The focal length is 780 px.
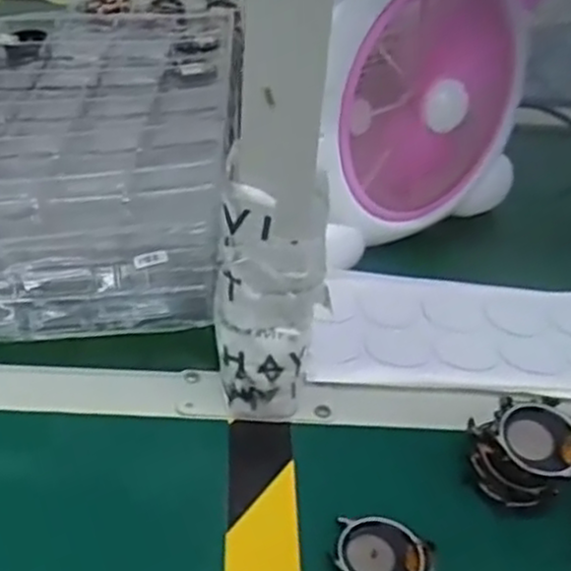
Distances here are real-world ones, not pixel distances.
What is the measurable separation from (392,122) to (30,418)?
0.340 meters

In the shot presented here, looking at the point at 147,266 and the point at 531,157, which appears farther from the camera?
the point at 531,157

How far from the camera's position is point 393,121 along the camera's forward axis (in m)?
0.598

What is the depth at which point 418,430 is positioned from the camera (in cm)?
48.9

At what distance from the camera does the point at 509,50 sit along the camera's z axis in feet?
2.006

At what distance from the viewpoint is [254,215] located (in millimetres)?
393

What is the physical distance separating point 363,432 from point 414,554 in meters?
0.087

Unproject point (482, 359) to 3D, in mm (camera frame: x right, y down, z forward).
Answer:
(134, 51, 542)

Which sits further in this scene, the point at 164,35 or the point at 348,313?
the point at 164,35

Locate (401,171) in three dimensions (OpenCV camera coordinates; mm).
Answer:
(90, -89, 618)

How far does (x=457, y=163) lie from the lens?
2.124ft

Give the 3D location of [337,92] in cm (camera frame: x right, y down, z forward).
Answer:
(3.5, -13.1, 53.2)

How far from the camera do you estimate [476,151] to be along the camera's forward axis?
65.1 cm

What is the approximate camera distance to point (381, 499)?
0.442 metres

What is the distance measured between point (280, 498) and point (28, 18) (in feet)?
1.952

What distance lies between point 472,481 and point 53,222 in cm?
30.4

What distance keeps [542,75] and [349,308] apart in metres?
0.608

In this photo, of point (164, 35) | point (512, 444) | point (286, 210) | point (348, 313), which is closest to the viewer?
point (286, 210)

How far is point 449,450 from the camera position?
0.473 metres

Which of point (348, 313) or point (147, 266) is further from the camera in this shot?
point (348, 313)

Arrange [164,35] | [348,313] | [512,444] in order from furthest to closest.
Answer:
[164,35], [348,313], [512,444]

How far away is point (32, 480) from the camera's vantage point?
1.572 feet

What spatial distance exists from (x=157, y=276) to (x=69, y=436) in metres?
0.121
